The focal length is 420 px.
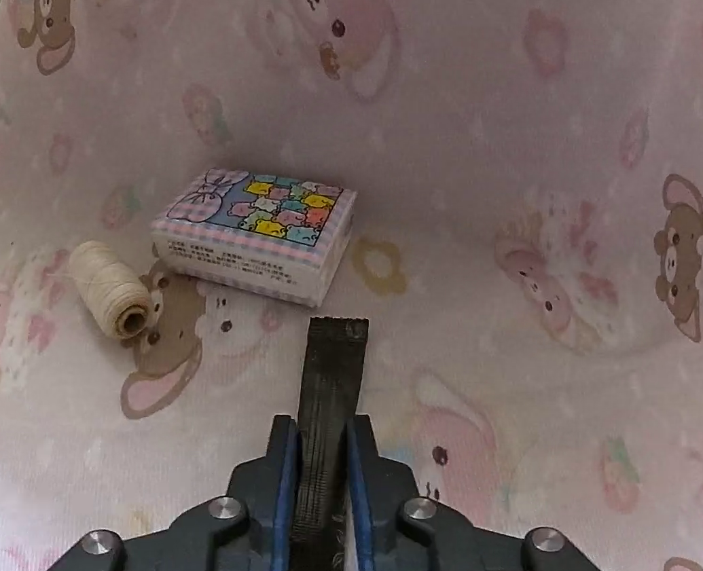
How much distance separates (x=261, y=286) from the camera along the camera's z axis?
0.161 meters

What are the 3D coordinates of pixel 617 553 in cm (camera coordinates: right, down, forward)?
(9.6, 9.0, 10.1)

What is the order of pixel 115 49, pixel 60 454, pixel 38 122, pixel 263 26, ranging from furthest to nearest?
1. pixel 38 122
2. pixel 115 49
3. pixel 263 26
4. pixel 60 454

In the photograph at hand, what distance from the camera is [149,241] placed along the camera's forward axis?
0.188 m

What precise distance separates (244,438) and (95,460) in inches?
2.12

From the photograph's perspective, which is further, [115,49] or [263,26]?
[115,49]

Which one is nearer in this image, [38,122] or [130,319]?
[130,319]

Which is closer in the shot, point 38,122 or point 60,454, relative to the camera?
point 60,454

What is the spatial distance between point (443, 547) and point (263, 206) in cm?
13.7

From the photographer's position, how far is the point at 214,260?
0.520 feet

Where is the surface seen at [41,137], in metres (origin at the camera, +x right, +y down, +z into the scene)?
(-0.191, -0.099, 0.198)

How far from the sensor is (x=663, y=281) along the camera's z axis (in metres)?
0.187

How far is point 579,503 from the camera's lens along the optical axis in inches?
4.54

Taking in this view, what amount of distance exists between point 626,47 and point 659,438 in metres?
0.160

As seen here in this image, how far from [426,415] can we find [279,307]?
71 millimetres

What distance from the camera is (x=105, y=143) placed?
200mm

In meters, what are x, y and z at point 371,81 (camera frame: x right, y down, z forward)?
(0.009, -0.082, 0.153)

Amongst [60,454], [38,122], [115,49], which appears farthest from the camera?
[38,122]

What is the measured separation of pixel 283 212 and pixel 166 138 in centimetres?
8.8

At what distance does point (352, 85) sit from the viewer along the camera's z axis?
0.509 feet

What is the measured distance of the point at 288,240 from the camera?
0.151 meters

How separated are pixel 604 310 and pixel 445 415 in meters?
0.106

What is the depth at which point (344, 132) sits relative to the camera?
17.0 centimetres
